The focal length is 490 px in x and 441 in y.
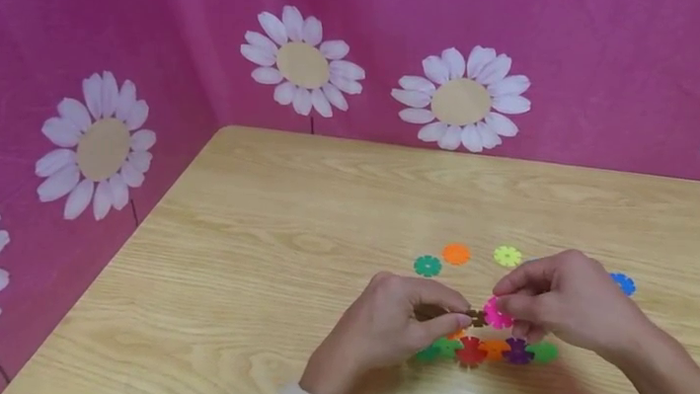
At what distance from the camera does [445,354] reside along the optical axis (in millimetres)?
503

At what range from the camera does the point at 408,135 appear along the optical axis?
74.4 cm

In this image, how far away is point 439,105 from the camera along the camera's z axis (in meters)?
0.673

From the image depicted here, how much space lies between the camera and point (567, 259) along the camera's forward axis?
0.395 m

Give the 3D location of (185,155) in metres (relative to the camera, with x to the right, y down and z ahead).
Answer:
(-0.244, -0.069, 0.735)

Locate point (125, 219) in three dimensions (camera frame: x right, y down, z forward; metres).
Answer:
(-0.280, 0.030, 0.627)

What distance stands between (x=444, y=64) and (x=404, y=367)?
402mm

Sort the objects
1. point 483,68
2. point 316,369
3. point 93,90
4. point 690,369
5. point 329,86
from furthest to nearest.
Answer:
point 329,86
point 483,68
point 93,90
point 316,369
point 690,369

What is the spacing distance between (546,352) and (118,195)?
0.508 m

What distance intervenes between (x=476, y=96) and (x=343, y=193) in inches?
9.12

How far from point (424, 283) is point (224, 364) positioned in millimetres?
239

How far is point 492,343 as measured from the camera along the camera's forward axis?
0.495 m

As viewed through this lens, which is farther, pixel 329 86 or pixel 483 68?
pixel 329 86

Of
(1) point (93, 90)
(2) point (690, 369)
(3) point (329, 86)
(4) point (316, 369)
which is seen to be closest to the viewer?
(2) point (690, 369)

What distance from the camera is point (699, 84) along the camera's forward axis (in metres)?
0.568

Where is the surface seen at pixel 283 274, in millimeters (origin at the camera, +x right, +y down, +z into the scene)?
(-79, 102, 596)

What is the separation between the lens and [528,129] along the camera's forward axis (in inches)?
26.43

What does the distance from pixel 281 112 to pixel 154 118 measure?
0.673 feet

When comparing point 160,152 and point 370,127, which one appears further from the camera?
point 370,127

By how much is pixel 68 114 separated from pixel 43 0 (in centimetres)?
11.5

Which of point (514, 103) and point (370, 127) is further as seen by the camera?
point (370, 127)

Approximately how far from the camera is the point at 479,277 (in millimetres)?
572

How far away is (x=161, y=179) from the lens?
0.686 meters
